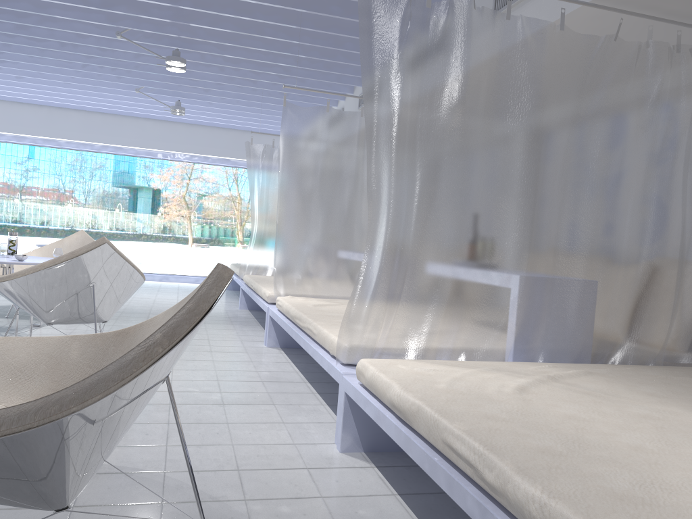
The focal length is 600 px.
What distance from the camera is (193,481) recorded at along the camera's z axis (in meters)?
1.52

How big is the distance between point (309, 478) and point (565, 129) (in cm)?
185

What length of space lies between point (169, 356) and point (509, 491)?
2.48ft

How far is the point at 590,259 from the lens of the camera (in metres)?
2.70

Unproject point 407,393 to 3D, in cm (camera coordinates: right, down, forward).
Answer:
(18, 40, 180)

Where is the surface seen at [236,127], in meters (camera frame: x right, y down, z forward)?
(-1.71, -2.05, 9.31)

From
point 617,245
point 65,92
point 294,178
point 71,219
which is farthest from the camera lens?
point 71,219

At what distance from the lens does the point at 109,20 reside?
4.89 meters

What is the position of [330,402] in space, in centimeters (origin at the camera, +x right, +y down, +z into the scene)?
(-8, 74, 311)

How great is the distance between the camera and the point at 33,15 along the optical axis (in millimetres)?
5055

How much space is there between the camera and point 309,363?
403 centimetres

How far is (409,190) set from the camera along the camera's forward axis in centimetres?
249

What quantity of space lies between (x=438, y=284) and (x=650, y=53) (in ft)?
4.81

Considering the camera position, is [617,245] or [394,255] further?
[617,245]

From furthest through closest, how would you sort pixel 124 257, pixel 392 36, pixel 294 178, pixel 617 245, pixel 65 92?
1. pixel 65 92
2. pixel 294 178
3. pixel 124 257
4. pixel 617 245
5. pixel 392 36

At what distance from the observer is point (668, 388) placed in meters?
2.17

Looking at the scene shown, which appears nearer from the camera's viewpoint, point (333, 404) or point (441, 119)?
point (441, 119)

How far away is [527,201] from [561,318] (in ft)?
1.87

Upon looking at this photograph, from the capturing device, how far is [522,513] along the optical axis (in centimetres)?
115

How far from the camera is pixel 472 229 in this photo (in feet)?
8.37

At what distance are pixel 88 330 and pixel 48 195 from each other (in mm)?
6670

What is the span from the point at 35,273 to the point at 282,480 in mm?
2098

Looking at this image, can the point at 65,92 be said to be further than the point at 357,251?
Yes
